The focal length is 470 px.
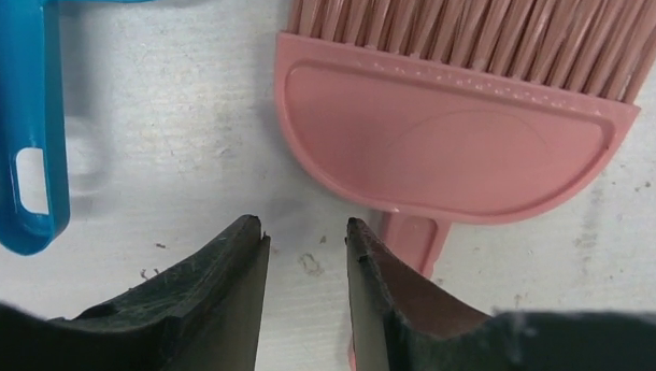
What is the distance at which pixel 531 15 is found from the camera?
0.141 m

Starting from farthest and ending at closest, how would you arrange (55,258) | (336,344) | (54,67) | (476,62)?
(336,344) → (55,258) → (476,62) → (54,67)

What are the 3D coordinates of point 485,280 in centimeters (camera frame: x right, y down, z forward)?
(6.3, 3.8, 19.0)

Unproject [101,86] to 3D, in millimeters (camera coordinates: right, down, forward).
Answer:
(-72, -32, 146)

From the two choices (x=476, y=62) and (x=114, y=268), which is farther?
(x=114, y=268)

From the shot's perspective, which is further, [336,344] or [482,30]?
[336,344]

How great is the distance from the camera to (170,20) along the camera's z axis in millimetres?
140

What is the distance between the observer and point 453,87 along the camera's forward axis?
0.479 ft

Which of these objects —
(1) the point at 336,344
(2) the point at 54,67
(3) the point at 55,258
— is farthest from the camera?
(1) the point at 336,344

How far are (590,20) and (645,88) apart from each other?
0.039m

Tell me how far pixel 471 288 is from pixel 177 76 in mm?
138

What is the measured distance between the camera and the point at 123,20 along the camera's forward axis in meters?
0.138

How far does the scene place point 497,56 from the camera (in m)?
0.146

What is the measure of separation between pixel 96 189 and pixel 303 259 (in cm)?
7.9

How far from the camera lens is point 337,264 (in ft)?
0.594

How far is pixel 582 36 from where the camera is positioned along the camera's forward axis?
144 millimetres

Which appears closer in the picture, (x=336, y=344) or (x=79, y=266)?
(x=79, y=266)

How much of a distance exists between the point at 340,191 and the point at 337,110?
0.095ft

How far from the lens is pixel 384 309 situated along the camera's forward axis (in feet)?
0.258

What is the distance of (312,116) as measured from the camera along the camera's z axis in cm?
14.9

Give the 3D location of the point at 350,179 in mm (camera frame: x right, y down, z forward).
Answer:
(7, -2, 159)

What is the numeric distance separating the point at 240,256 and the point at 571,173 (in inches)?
4.79
